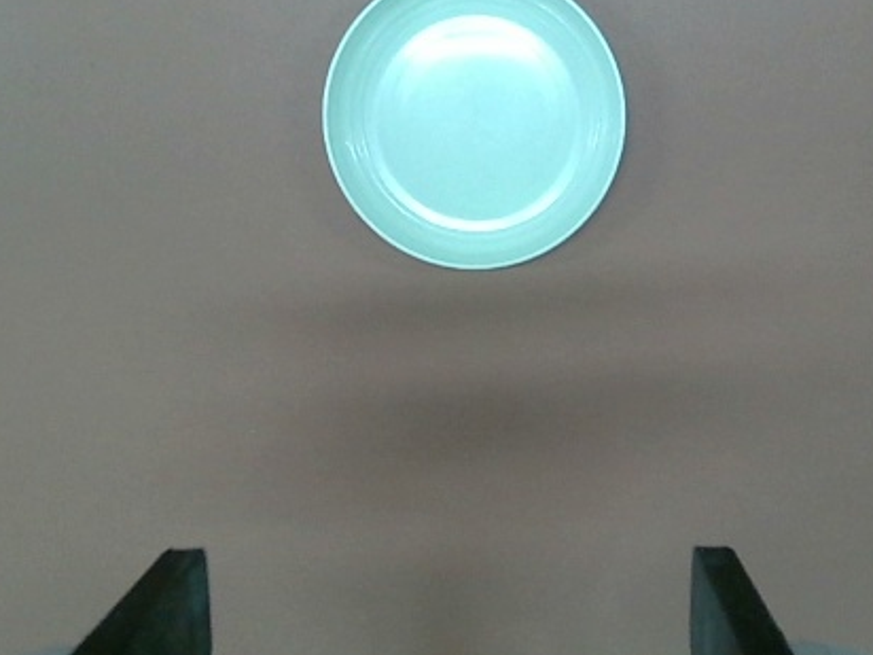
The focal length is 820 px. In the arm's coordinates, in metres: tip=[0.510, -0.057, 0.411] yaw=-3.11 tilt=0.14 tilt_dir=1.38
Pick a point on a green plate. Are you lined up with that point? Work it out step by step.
Green plate: at (471, 96)
Where the gripper would land: (507, 215)
Gap right in the picture ≈ -0.023 m
Gap up in the picture ≈ 0.080 m
Picture right, in the arm's axes = (cos(yaw), sin(yaw)) = (cos(-3.11), sin(-3.11)) = (-1.000, -0.032)
Picture up, in the arm's axes = (-sin(yaw), cos(yaw)) = (0.032, -1.000)
Move = gap right × picture right + gap up × picture up = -0.023 × (-1.000, -0.032) + 0.080 × (0.032, -1.000) = (0.026, -0.079) m
New position = tip + move = (0.510, -0.057) + (0.026, -0.079) = (0.536, -0.136) m
Distance to move = √(0.026² + (-0.079)²) = 0.083 m
Lined up (within 0.02 m)? 0.083 ≥ 0.02, so no
